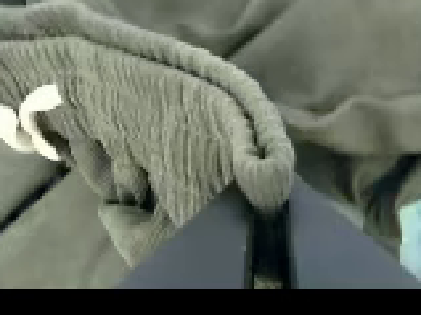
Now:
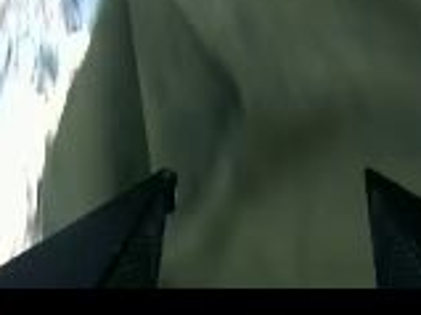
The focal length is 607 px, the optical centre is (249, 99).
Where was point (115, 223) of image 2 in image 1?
on the gripper
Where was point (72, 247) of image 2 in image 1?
on the gripper
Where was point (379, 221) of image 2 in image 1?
on the gripper
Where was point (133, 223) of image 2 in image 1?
on the gripper
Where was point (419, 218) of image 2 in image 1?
on the gripper
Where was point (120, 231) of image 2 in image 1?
on the gripper
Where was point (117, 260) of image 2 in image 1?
on the gripper
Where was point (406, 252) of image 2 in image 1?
on the gripper
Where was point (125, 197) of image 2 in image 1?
on the gripper
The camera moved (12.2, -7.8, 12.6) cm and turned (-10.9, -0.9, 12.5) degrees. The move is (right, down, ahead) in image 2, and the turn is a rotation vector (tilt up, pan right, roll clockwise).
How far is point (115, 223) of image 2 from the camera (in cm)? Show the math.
Same point in image 1: it moves with the camera, so can't triangulate
Depth by eye ≈ 12.5 cm
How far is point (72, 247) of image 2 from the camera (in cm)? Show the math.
Same point in image 1: it moves with the camera, so can't triangulate
Depth by eye ≈ 11.4 cm
